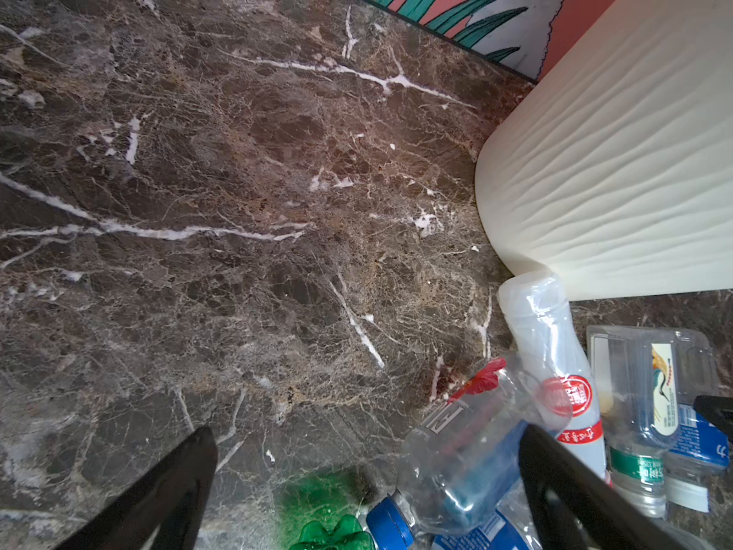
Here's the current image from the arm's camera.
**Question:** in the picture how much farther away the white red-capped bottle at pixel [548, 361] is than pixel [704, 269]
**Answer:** About 6.3cm

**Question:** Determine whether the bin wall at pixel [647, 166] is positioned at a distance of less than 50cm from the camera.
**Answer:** Yes

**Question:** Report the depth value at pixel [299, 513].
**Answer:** About 23.3cm

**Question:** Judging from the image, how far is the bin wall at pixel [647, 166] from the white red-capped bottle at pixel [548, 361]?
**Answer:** About 16.0cm

